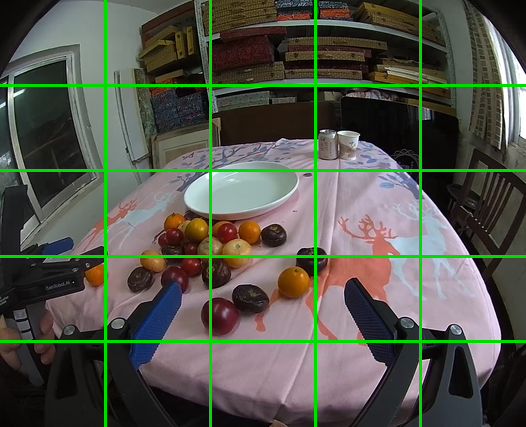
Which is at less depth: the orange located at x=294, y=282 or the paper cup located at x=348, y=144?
The nearer one is the orange.
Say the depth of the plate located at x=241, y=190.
Roughly 47.5 centimetres.
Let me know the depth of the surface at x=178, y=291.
Estimated at 10.7 centimetres.
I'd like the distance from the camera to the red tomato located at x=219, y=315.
About 18.6 centimetres.
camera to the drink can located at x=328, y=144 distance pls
57.5 centimetres from the camera.
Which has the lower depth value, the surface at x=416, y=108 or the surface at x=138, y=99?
The surface at x=416, y=108.
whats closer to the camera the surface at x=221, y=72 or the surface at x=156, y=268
The surface at x=156, y=268 sits closer.
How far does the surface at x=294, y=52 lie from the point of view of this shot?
Estimated at 97.3 centimetres.
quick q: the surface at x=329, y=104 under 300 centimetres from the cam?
Yes
